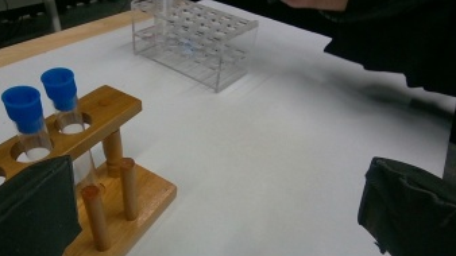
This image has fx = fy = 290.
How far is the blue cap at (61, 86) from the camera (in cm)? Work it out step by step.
Actual size ≈ 2.2 cm
Edges: (54, 69), (71, 108)
Size in pixels = √((71 − 54)² + (108 − 69)²) = 43 px
Depth = focal length × actual size ÷ size in pixels = 290 × 2.2 ÷ 43 = 14.8 cm
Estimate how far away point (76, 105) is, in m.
0.166
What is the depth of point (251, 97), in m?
0.378
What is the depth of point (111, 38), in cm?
47.4
